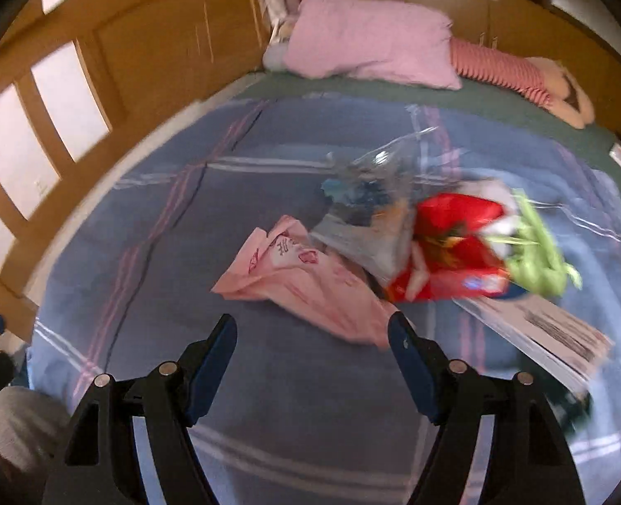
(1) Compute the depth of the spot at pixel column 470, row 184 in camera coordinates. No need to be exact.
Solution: 8 inches
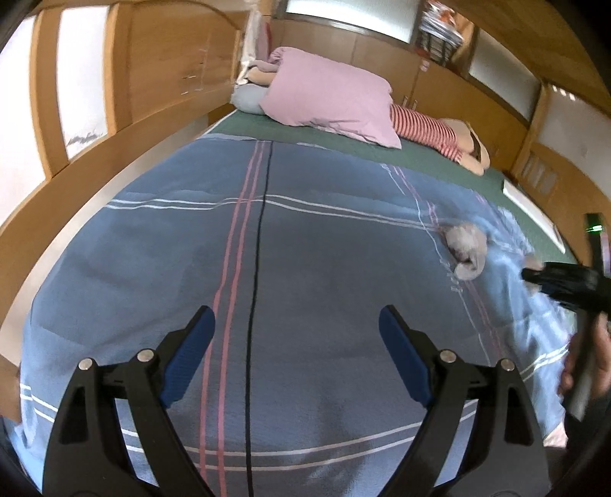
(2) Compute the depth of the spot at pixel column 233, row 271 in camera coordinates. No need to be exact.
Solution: 10 inches
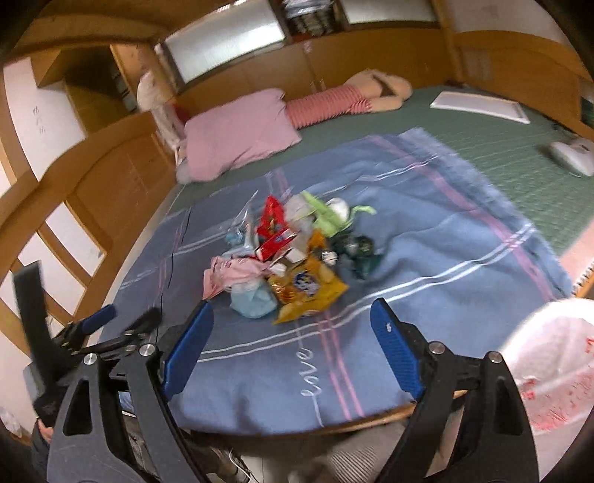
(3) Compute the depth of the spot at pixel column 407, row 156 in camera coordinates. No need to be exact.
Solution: 20 inches
